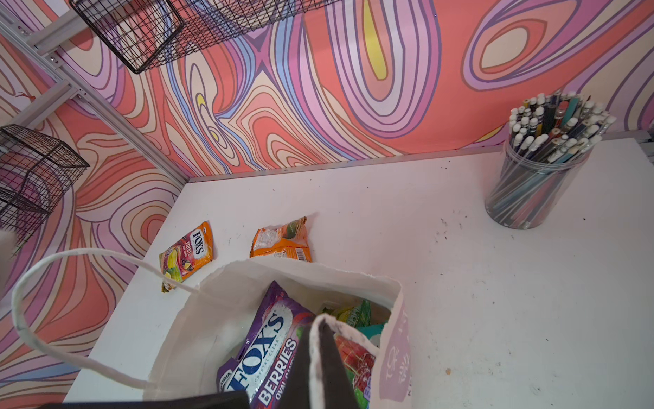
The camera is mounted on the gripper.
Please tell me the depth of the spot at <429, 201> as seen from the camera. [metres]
0.492 metres

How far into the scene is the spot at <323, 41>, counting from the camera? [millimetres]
436 millimetres

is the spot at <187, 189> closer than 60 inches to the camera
Yes

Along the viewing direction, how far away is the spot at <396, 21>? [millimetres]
397 millimetres

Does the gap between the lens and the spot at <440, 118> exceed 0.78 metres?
No

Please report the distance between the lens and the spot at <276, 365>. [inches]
9.0 inches

